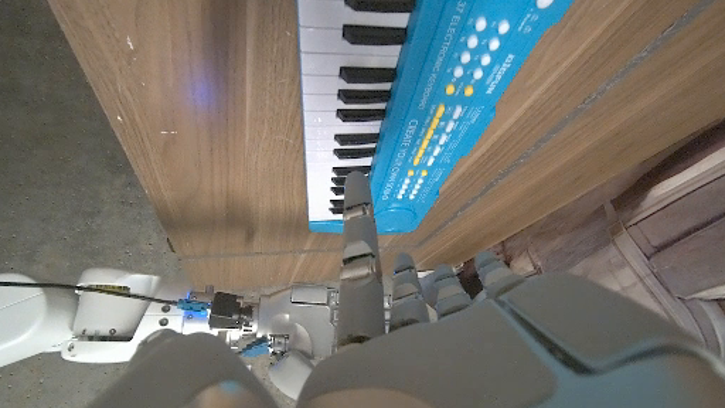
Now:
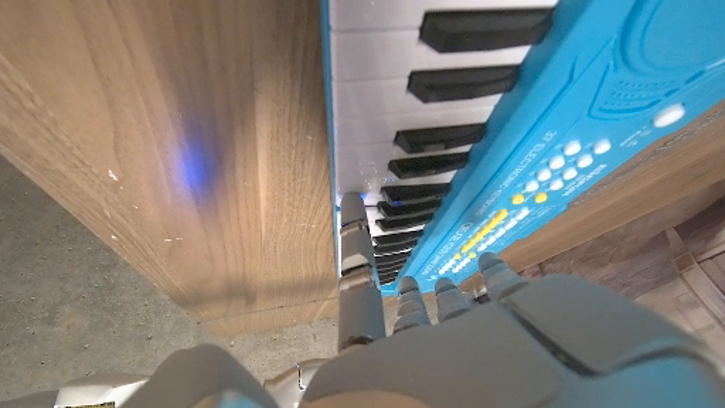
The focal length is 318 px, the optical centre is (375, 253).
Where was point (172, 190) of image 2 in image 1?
[174, 70]
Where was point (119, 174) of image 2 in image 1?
[135, 43]
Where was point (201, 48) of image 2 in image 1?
out of view
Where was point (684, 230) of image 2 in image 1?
[617, 203]
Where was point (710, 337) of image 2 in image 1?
[633, 293]
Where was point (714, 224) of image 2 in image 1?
[639, 196]
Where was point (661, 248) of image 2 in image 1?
[600, 219]
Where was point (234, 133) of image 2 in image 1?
[229, 16]
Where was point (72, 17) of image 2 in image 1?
out of view
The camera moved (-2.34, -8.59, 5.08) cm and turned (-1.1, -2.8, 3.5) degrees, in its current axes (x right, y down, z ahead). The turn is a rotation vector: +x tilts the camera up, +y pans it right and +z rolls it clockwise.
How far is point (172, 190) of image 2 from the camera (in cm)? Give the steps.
Match in image 1: (174, 70)
Lens distortion: small, but non-square pixels can throw off triangulation
Depth by eye ≈ 18.9 cm
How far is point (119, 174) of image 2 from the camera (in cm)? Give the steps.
Match in image 1: (135, 43)
Lens distortion: small, but non-square pixels can throw off triangulation
Depth by eye ≈ 16.7 cm
